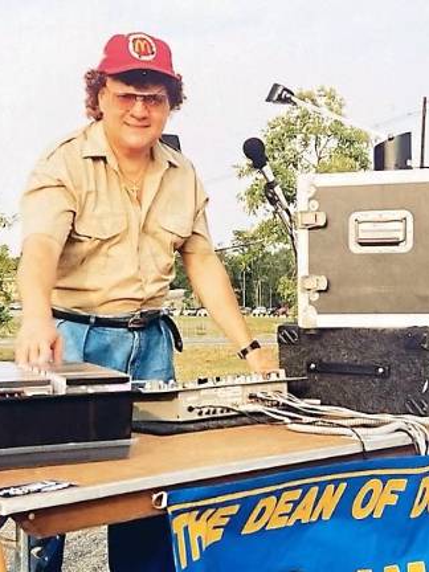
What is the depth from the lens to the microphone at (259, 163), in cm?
261.9
